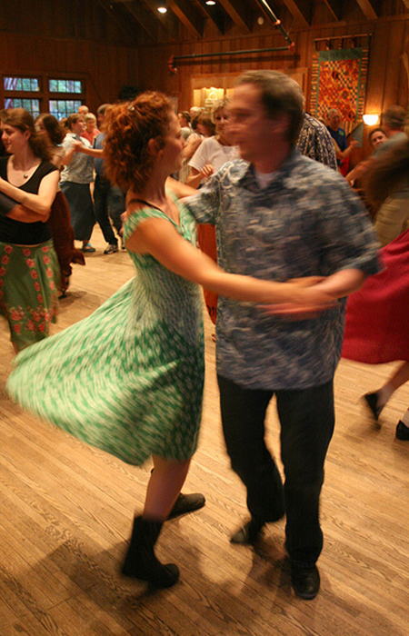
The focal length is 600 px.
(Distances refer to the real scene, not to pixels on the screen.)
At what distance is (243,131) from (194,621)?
1.40m

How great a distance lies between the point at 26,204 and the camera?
2.89 m

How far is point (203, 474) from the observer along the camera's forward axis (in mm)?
2543

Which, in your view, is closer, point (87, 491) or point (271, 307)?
point (271, 307)

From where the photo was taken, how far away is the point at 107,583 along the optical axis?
1.92 metres

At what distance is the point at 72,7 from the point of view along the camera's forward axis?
13.2m

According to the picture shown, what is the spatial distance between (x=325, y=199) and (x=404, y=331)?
140 centimetres

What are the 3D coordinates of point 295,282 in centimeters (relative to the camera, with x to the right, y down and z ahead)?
(21, -8, 137)

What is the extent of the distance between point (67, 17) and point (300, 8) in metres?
5.63

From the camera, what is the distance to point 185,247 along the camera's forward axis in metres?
1.46

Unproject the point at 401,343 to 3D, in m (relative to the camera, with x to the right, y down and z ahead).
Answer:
(0.89, 0.12, 2.69)

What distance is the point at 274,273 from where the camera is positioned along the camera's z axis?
153cm

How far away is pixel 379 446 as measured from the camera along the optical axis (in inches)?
109

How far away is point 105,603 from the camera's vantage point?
1.84 meters

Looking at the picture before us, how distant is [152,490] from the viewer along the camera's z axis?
1776mm

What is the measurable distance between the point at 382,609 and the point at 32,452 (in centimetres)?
166

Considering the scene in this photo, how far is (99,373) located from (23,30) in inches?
514

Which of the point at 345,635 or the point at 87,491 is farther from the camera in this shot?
the point at 87,491

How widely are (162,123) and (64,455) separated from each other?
1713 millimetres

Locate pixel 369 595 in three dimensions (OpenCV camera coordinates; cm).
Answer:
(52, 87, 186)

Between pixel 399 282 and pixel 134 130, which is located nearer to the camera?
pixel 134 130

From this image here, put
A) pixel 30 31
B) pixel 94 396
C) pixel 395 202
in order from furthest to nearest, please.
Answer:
pixel 30 31, pixel 395 202, pixel 94 396

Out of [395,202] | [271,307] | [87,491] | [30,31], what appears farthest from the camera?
[30,31]
